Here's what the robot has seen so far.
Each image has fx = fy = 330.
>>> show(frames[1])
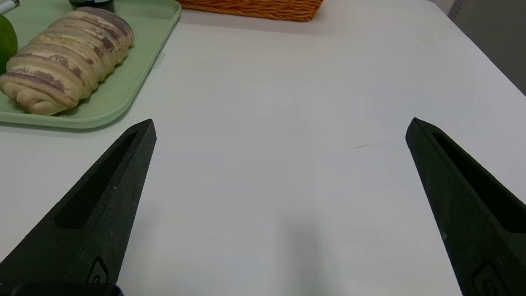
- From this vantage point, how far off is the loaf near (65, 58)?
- Measured from the camera, the loaf near (65, 58) is 256 millimetres away.
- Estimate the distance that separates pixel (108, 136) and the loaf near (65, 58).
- The segment joining pixel (108, 136) and the loaf near (65, 58) has a length of 72 millimetres.
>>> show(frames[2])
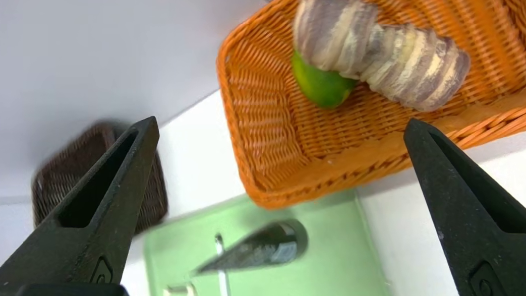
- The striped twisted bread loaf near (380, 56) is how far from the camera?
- Along the camera's viewing axis, the striped twisted bread loaf near (380, 56) is 263 millimetres out.
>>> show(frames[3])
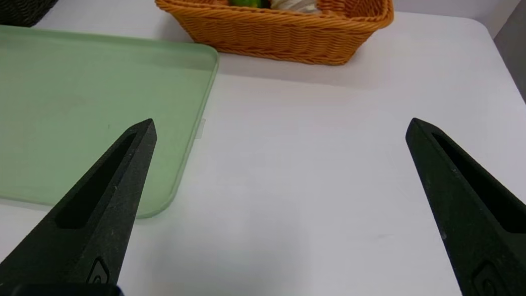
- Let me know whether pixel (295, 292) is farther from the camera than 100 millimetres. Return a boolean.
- true
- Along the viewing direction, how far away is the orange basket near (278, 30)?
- The depth of the orange basket near (278, 30) is 405 millimetres.
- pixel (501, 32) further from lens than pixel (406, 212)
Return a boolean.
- true
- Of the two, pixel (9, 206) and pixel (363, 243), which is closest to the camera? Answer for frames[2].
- Looking at pixel (9, 206) and pixel (363, 243), what sits nearer the lens is pixel (363, 243).
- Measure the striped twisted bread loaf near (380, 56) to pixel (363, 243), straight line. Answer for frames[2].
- Measured in 3D, the distance from the striped twisted bread loaf near (380, 56) to pixel (363, 243) is 190 millimetres.
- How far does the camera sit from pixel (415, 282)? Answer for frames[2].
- The depth of pixel (415, 282) is 314 millimetres.
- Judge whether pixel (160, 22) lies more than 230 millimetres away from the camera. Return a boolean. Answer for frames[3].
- true
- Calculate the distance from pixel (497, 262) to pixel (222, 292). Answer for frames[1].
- distance from pixel (497, 262) to pixel (222, 292) is roughly 141 millimetres
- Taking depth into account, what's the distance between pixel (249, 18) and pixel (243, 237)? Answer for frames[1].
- The estimated distance from pixel (243, 237) to pixel (249, 18) is 337 millimetres.
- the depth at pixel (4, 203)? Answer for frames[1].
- By my estimate, pixel (4, 203) is 204 millimetres from the camera.
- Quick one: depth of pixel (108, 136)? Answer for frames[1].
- Pixel (108, 136) is at a depth of 257 millimetres.
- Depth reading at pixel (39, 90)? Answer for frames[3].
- The camera depth at pixel (39, 90) is 411 millimetres.
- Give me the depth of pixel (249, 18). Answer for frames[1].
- The camera sees pixel (249, 18) at a depth of 447 millimetres.
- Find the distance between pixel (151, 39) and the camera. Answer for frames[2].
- Seen from the camera, pixel (151, 39) lies at a depth of 349 millimetres.
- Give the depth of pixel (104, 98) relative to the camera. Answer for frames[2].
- The distance from the camera to pixel (104, 98) is 442 millimetres.
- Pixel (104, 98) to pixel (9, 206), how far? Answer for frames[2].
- The distance of pixel (104, 98) from pixel (9, 206) is about 507 millimetres.
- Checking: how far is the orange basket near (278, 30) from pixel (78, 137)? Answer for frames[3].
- The distance separating the orange basket near (278, 30) and pixel (78, 137) is roughly 271 millimetres.
